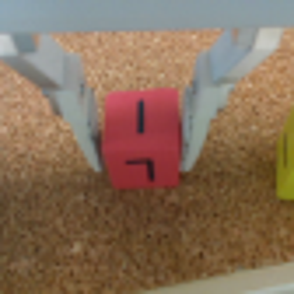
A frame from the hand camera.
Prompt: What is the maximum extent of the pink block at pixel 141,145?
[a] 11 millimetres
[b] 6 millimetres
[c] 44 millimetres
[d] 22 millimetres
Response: c

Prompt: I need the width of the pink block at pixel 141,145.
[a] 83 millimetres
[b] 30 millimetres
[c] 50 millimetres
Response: b

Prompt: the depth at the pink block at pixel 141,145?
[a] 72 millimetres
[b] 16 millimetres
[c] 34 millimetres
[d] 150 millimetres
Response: d

